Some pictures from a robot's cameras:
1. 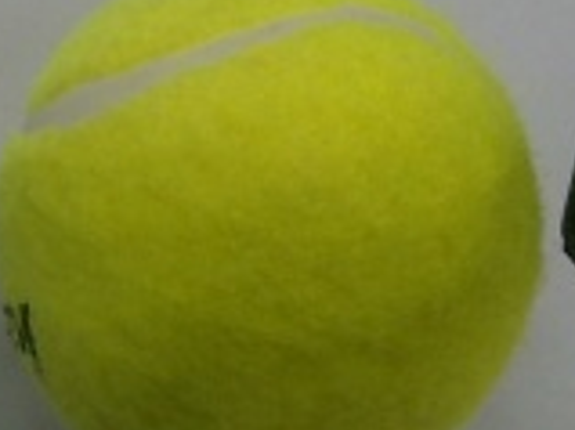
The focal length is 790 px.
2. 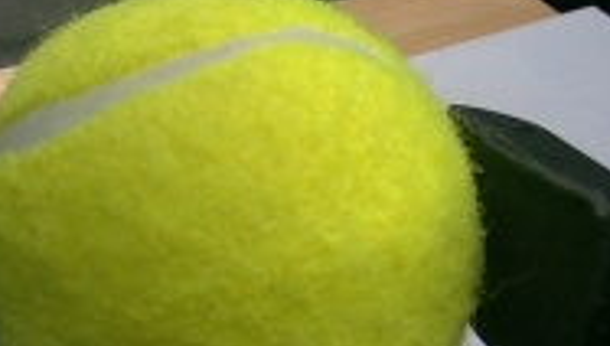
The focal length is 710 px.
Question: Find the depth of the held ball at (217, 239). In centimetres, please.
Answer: 7.4 cm

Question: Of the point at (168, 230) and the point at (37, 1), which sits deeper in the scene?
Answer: the point at (37, 1)

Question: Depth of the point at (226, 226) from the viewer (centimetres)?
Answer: 7.4 cm

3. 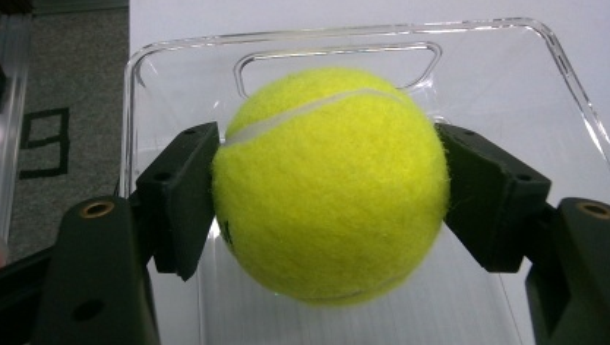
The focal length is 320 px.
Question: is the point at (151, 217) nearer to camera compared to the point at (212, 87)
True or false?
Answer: true

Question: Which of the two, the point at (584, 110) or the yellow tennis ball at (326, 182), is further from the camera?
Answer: the point at (584, 110)

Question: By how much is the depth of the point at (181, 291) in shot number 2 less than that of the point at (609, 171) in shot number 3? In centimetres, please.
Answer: 3.0 cm

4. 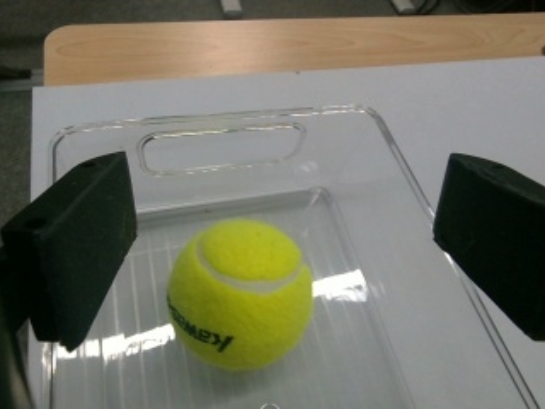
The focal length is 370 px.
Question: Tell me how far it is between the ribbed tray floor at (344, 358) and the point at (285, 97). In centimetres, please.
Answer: 19.6 cm

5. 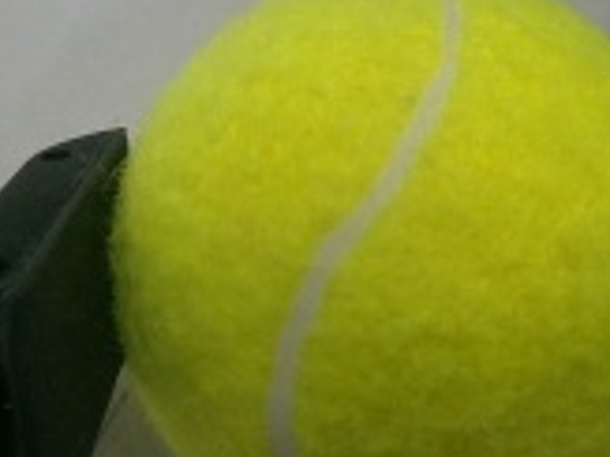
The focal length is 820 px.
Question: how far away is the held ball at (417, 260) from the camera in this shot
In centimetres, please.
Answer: 7.0 cm

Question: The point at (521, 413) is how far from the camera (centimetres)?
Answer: 7.2 cm

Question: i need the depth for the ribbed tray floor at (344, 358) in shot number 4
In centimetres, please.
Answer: 19.8 cm

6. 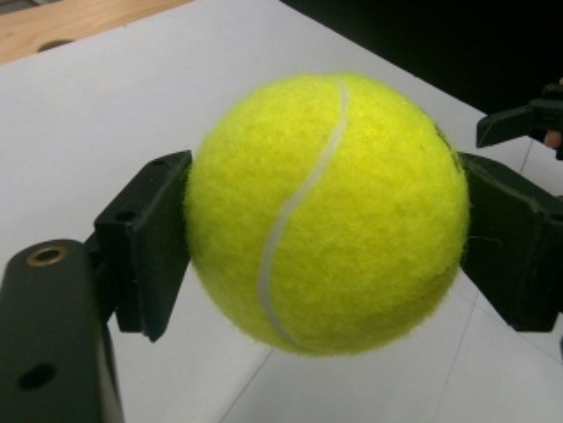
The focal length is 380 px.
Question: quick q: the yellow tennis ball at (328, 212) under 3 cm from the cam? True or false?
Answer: false

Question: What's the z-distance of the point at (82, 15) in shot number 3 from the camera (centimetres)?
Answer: 101.4 cm

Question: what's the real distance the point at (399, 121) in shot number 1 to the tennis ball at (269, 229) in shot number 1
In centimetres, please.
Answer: 1.6 cm

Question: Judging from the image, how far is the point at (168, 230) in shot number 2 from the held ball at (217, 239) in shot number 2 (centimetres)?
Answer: 0.5 cm

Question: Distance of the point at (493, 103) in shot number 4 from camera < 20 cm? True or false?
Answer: false

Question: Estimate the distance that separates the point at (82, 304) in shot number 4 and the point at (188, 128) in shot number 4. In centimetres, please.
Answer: 11.6 cm

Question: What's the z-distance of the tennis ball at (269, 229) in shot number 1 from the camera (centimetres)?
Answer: 6.9 cm

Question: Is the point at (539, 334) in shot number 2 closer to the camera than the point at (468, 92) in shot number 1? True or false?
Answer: false

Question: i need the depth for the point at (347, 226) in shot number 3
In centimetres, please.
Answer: 7.5 cm

